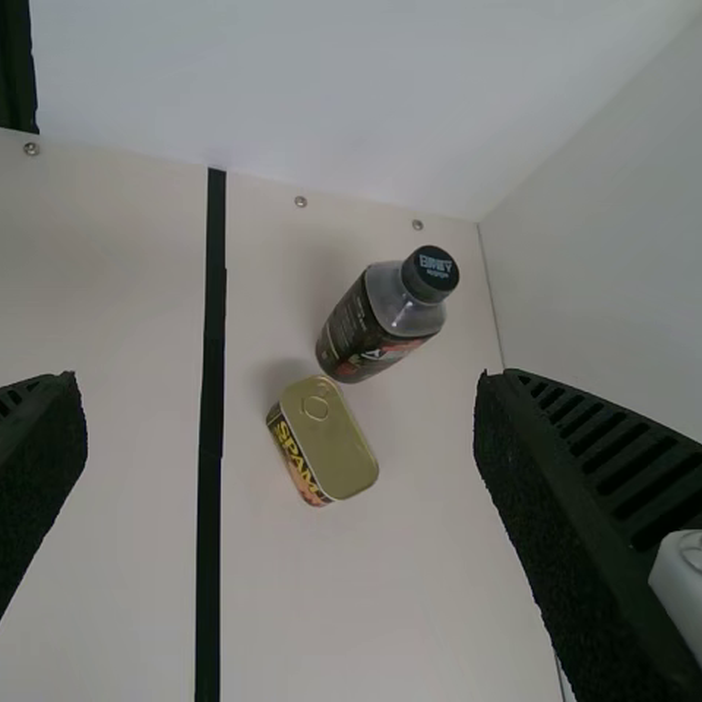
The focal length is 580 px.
Is this statement false or true: the round black cap seen at x=429, y=271 is larger than the bottle seen at x=389, y=313 in real life? -> false
When grasped by the same hand, would the round black cap seen at x=429, y=271 stick out less far from the fingers than the bottle seen at x=389, y=313? -> yes
